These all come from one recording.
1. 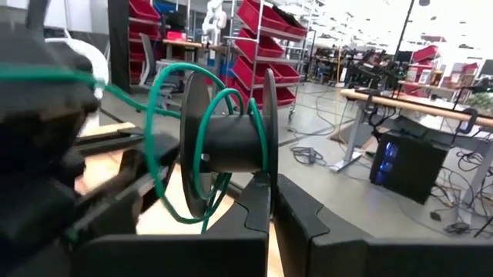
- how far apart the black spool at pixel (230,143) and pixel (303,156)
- 2.62 m
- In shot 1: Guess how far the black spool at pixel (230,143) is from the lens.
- 0.12 m
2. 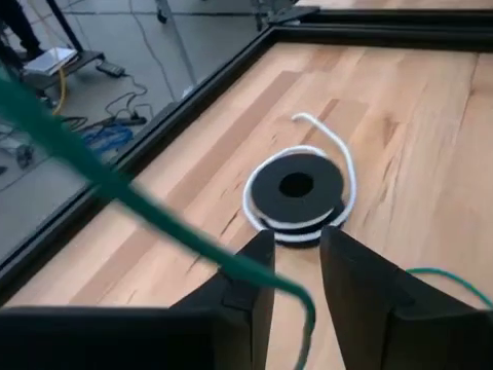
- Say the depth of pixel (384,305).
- 0.06 m
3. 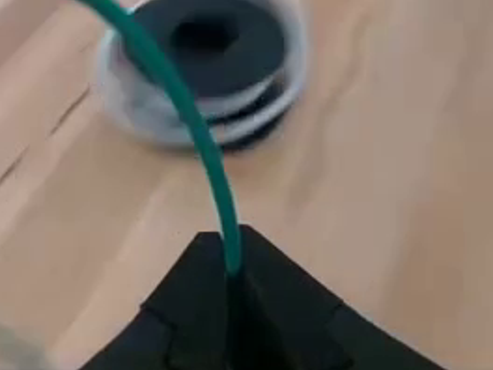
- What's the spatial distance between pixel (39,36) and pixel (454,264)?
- 0.21 m
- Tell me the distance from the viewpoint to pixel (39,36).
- 0.28 m
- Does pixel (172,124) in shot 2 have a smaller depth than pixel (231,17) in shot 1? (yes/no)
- yes
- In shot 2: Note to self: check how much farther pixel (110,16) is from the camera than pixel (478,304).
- 3.38 m
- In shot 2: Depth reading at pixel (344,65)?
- 0.41 m
